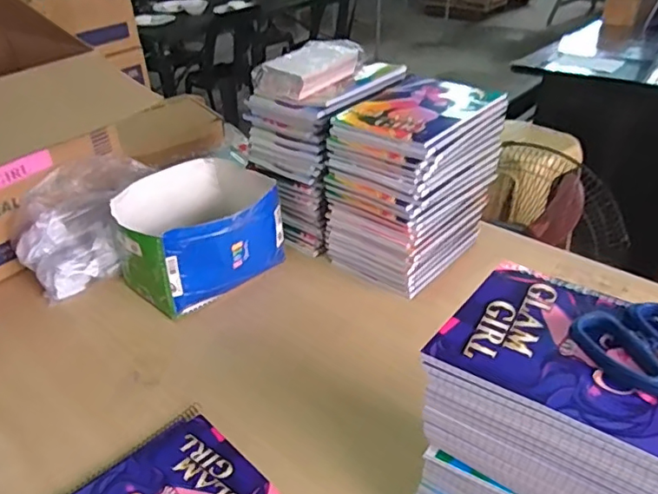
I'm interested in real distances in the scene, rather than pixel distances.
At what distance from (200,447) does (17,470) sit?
0.677ft

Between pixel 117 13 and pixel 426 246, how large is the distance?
1.11 m

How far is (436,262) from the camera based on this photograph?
0.86 metres

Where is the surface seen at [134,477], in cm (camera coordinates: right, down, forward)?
(-20.8, 24.5, 53.2)

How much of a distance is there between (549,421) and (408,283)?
44.7 cm

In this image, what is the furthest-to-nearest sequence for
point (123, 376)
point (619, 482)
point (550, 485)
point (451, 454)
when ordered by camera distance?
point (123, 376)
point (451, 454)
point (550, 485)
point (619, 482)

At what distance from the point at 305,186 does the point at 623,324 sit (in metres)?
0.55

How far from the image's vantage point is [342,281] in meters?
0.88

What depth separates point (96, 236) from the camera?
33.93 inches

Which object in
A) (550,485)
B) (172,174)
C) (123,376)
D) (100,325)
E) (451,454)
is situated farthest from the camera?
(172,174)

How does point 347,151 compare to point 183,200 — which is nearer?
point 347,151

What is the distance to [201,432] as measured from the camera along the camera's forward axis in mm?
585

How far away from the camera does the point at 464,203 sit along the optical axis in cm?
84.2

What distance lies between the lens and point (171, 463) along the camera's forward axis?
1.796 feet

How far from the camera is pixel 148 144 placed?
1.25 m

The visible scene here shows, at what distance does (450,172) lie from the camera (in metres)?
0.76

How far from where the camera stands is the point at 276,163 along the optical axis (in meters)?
0.89

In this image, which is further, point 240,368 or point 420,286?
point 420,286

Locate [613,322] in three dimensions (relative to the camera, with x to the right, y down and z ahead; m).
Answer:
(0.204, 0.058, 0.412)

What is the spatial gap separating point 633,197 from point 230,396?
2.03 meters

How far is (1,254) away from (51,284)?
12.5 centimetres

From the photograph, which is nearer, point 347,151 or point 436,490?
point 436,490

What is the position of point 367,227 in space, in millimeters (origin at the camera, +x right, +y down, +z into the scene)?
(53, -23, 819)
